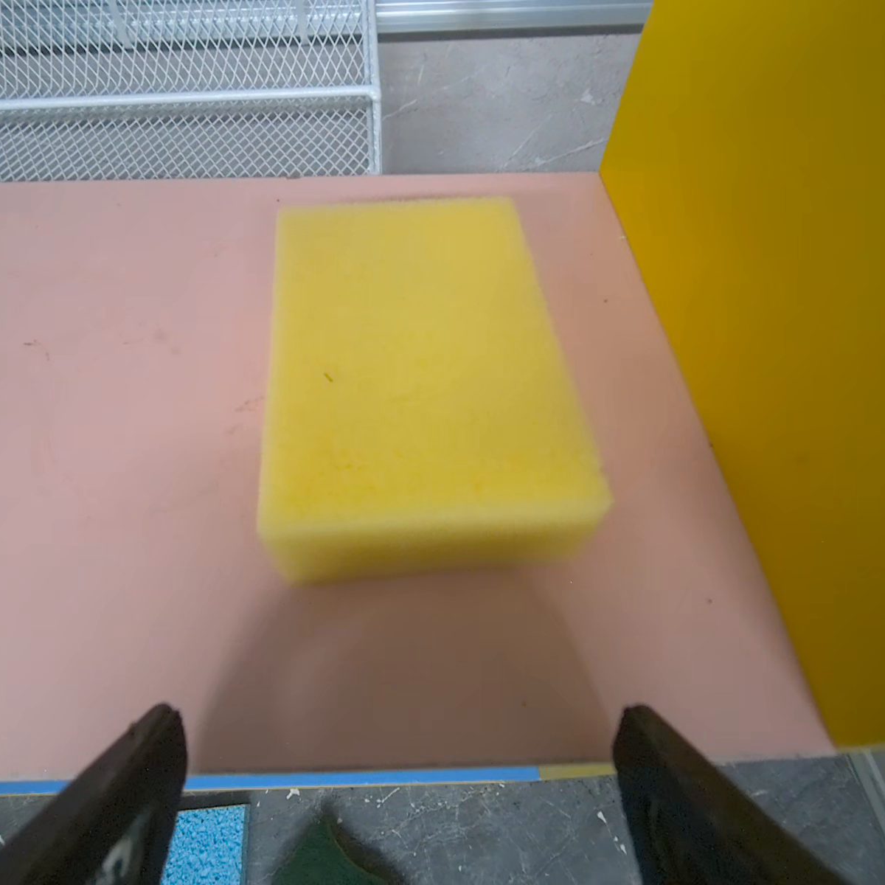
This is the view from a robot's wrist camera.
Tearing strips off a print of this image starting at its top, which of the light blue sponge at <203, 855> or the yellow sponge at <429, 459> is torn away first?
a: the yellow sponge
b: the light blue sponge

a

To drag the light blue sponge at <203, 855> away from the yellow sponge at <429, 459>, should I pull it rightward in the picture?
a: no
b: yes

a

To shove the light blue sponge at <203, 855> toward the middle of the image, which side of it do you press on, left or right?
a: right
b: left

b

If the lens is focused on the light blue sponge at <203, 855>, should I tell the photographer to turn the focus nearer or farther to sharpen the yellow sponge at <429, 459>?
a: farther
b: nearer

b

